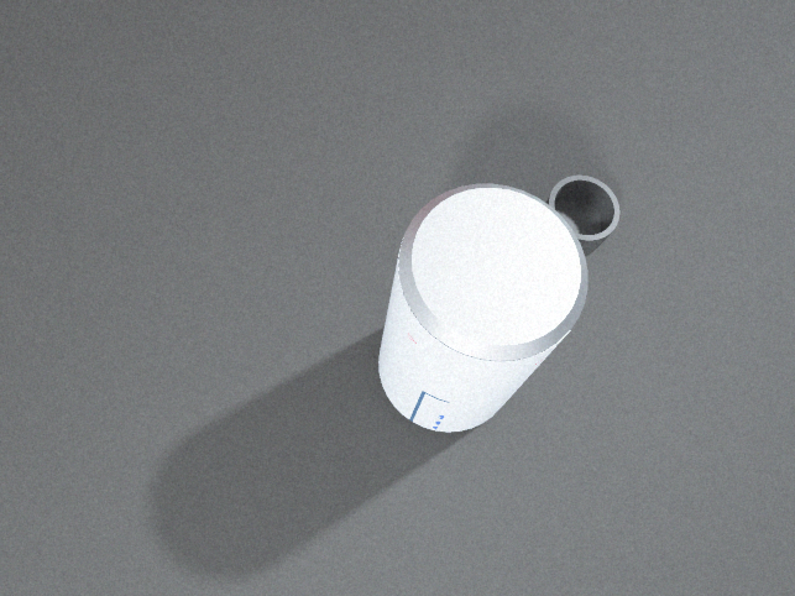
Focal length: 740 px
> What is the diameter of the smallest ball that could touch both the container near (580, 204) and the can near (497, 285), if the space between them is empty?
About 54 millimeters
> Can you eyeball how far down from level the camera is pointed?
About 68°
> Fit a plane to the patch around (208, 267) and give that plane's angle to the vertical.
About 90°
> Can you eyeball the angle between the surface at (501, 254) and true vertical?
About 90°
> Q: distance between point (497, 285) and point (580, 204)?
About 170 millimeters
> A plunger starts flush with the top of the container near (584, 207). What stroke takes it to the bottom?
About 18 millimeters
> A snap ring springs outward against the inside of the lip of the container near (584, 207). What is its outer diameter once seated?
About 31 millimeters
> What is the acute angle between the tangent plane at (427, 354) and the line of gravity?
About 0°
